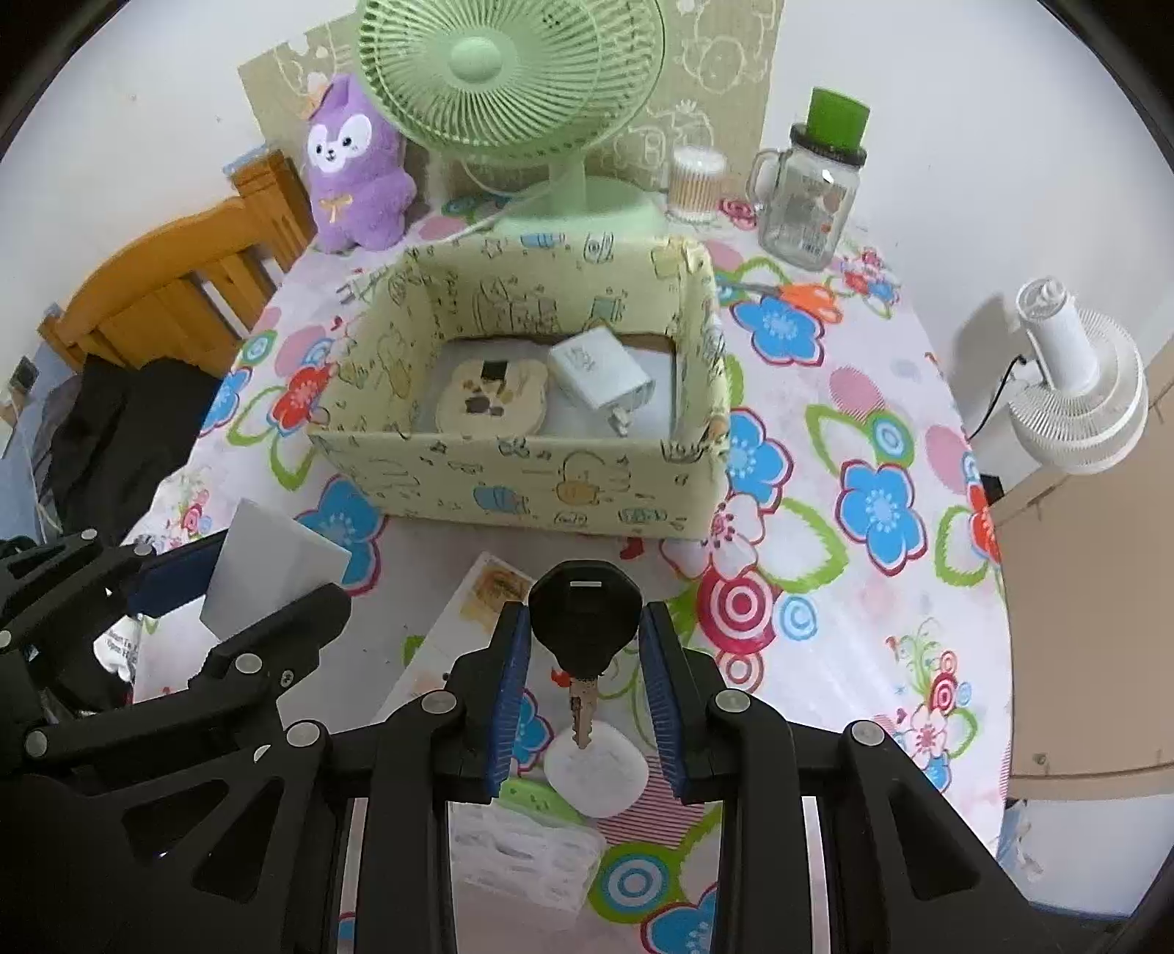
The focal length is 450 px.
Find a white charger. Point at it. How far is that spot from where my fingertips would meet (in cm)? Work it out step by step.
Where the fingertips would meet: pixel (587, 626), depth ≈ 12.9 cm
White charger: pixel (593, 365), depth ≈ 27.4 cm
Ahead = object depth − fingertip depth = 27.4 − 12.9 = 14.5 cm
Right of the fingertips ≈ 0.5 cm
Down from the fingertips ≈ -12.2 cm
Distance = √(ahead² + right² + down²) = √(14.5² + 0.5² + (-12.2)²) = 19.0 cm
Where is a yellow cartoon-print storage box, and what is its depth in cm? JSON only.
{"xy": [478, 286], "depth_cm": 26.8}
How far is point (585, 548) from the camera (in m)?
0.264
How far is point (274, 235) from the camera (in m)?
0.421
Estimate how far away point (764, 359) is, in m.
0.319
